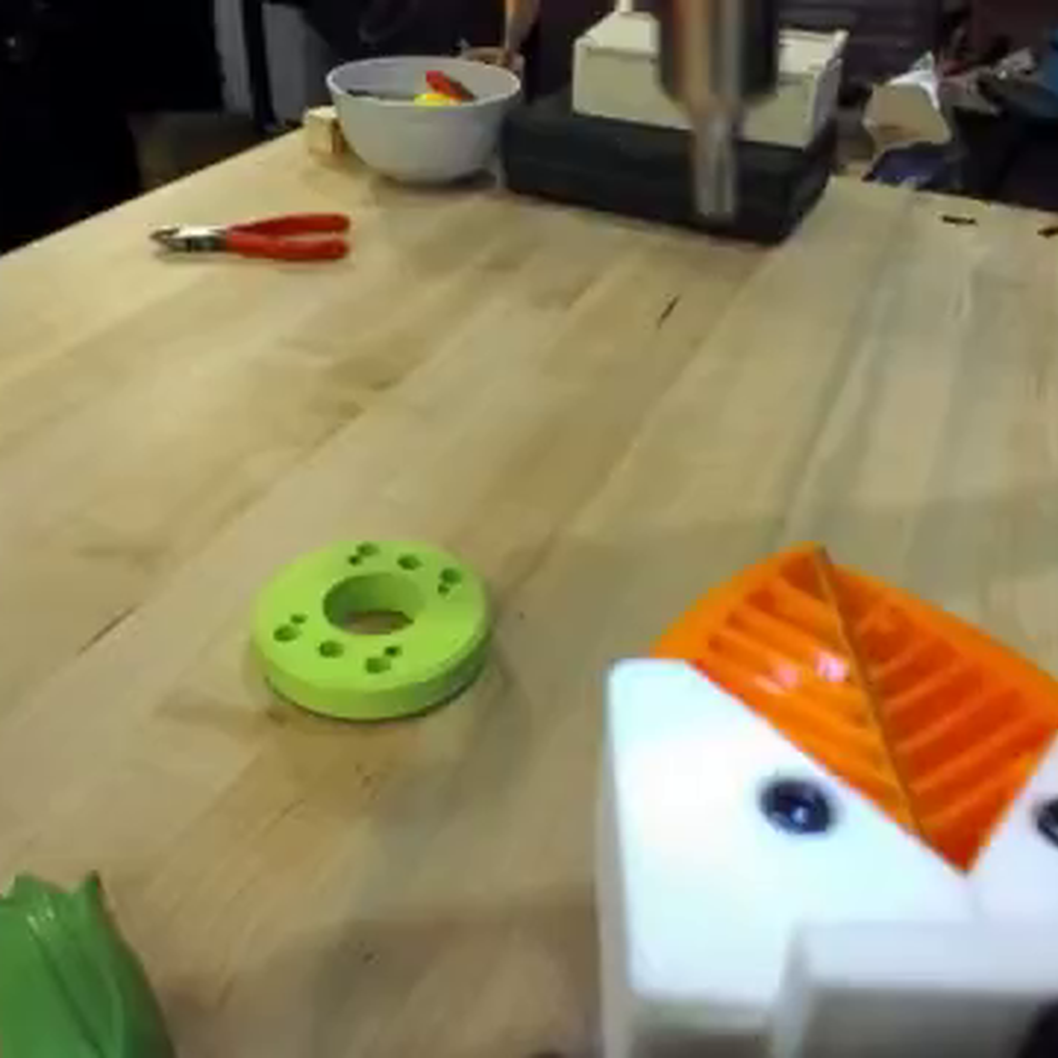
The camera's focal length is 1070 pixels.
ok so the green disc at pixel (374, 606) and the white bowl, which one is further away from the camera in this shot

white bowl

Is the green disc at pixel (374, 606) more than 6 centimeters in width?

Yes.

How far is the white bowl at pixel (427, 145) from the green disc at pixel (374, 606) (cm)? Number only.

51

